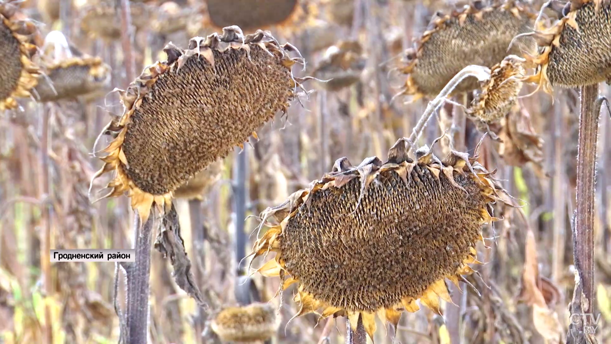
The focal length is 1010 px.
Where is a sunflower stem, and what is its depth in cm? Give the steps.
Pixel: (443, 95)
Edges: (407, 139), (478, 65)
Span in the image = √((478 − 407)² + (139 − 65)²) = 103 px
True span ≈ 8.5 cm
Depth = focal length × true span ÷ span in the image = 1010 × 8.5 ÷ 103 = 83.3 cm
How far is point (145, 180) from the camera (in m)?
0.841
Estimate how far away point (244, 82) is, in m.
0.814
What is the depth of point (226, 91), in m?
0.812
